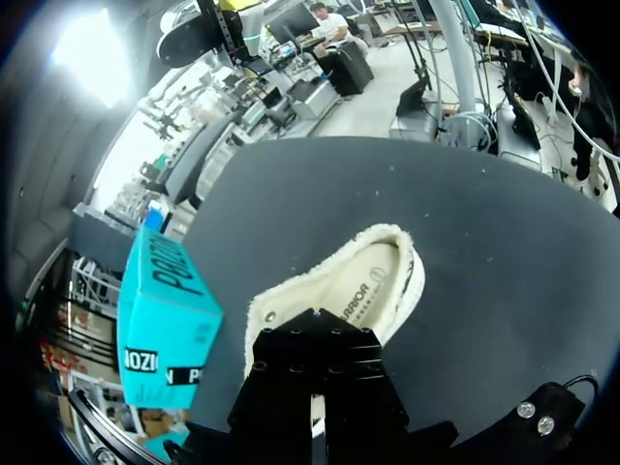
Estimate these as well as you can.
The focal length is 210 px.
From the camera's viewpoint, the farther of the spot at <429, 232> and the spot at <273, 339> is the spot at <429, 232>.
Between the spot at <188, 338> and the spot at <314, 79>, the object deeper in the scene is the spot at <314, 79>.
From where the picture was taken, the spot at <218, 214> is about 472 mm away.
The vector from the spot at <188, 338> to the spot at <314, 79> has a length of 2253 mm.
